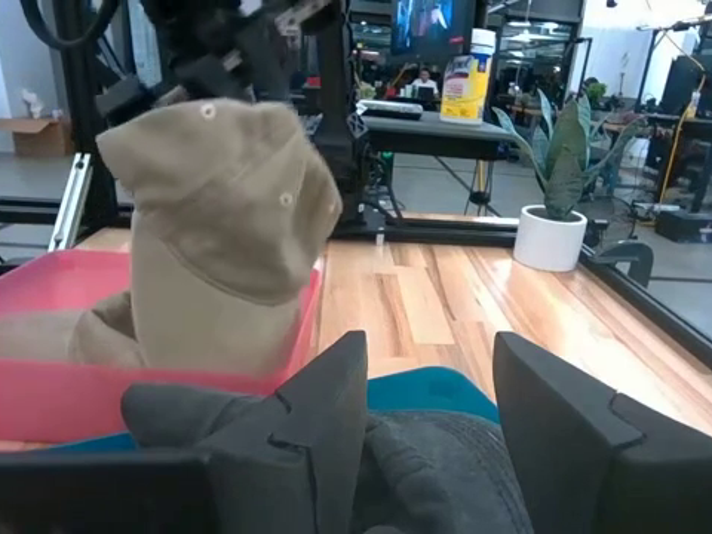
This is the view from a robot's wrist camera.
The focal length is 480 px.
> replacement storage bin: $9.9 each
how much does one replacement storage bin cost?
a replacement storage bin costs $9.9.
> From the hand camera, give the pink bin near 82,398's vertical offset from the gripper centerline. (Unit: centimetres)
Down by 12.3 cm
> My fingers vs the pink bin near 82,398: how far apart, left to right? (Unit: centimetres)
Left by 20.1 cm
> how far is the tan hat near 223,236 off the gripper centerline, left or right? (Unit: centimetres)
Left by 10.5 cm
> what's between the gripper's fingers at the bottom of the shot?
a dark gray cloth item, maybe a cap
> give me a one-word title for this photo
sorting
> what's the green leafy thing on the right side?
a potted plant
